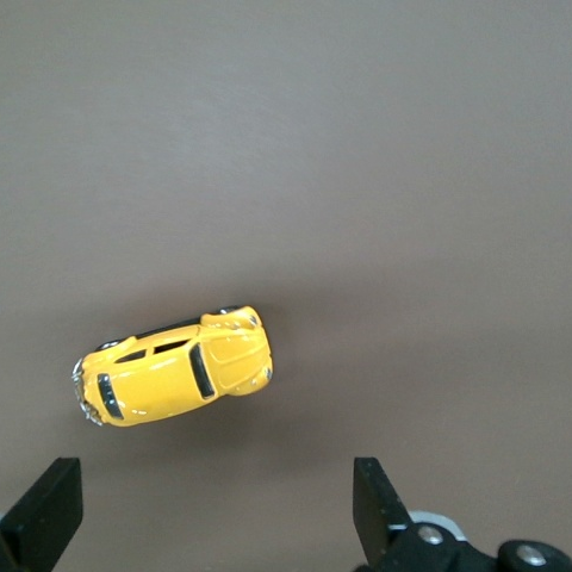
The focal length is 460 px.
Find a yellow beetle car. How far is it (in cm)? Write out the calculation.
Location: (157, 374)
Edges: (78, 397), (267, 342)
Apparent size = sqrt((267 - 78)**2 + (397 - 342)**2) = 197 px
Real size ~ 11.0 cm
Depth = focal length * real size / apparent size = 460 * 11.0 / 197 = 25.7 cm
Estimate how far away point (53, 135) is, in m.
0.245
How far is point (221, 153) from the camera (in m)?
0.251
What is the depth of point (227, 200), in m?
0.255
